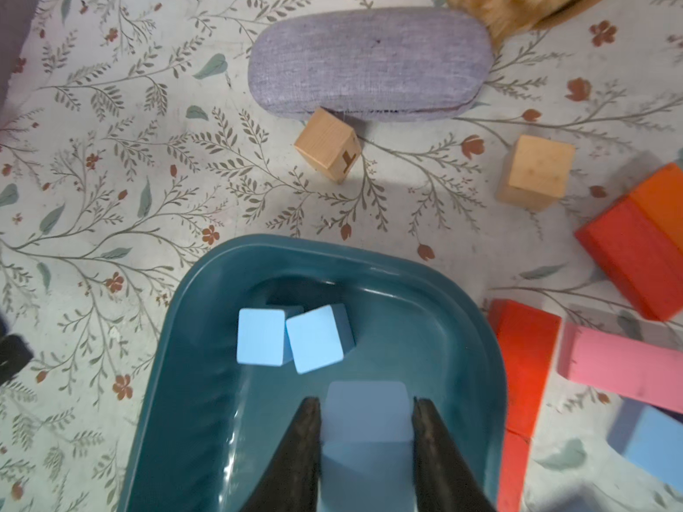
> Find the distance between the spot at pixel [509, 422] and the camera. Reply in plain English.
In camera coordinates, the spot at pixel [509, 422] has a depth of 14.4 cm.
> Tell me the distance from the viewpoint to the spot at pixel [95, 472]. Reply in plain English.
The z-distance from the camera to the spot at pixel [95, 472] is 24.0 cm.
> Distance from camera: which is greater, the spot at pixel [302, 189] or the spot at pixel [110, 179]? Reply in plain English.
Of the spot at pixel [302, 189] and the spot at pixel [110, 179], the more distant from the viewpoint is the spot at pixel [110, 179].
